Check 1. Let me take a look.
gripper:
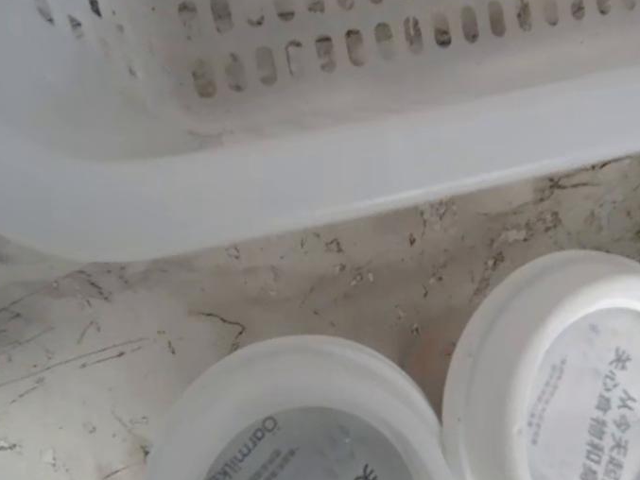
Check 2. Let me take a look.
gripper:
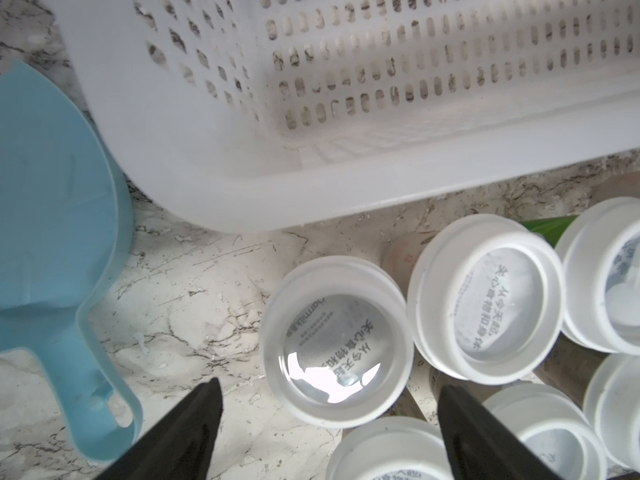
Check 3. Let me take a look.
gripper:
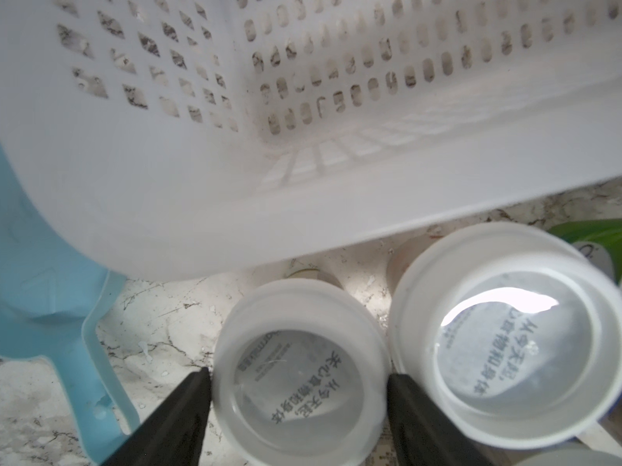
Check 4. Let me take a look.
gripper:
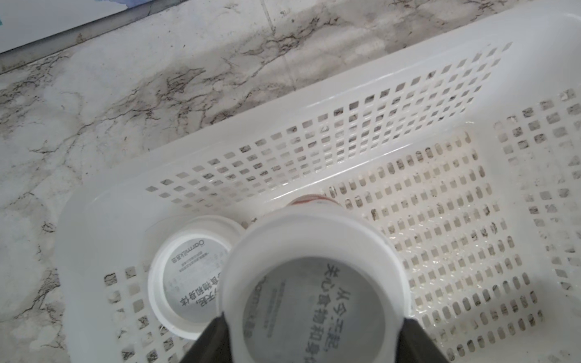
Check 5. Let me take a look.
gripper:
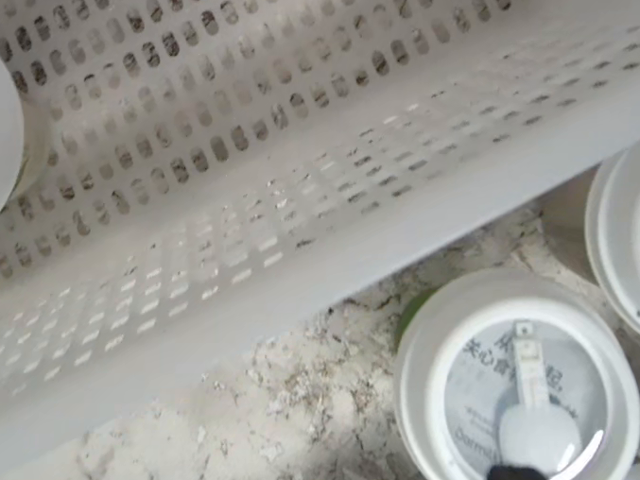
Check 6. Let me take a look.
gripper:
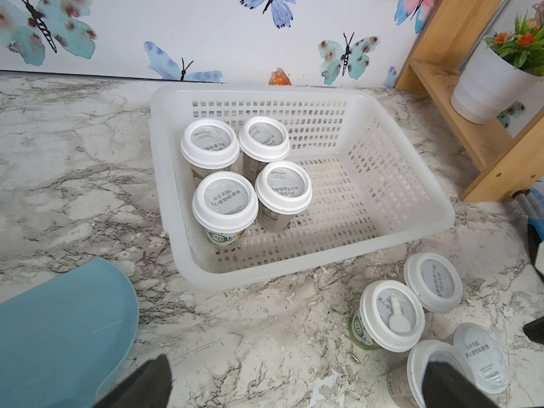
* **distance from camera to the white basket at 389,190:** 16.1 in
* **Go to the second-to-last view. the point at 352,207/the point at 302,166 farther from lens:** the point at 302,166
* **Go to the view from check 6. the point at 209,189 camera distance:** 11.9 in
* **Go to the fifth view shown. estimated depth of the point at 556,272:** 11.2 in
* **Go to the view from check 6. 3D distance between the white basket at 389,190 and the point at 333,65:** 14.3 in
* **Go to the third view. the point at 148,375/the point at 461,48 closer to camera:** the point at 461,48
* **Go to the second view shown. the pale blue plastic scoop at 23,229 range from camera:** 6.6 in
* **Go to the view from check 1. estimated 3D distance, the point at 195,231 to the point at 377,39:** 5.1 in
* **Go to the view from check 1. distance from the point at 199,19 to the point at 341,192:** 4.7 in
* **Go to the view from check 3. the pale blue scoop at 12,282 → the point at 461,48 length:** 12.3 in
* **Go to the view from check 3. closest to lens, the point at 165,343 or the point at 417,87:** the point at 417,87
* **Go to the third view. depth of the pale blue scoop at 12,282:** 6.7 in
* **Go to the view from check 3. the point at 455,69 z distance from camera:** 5.5 in
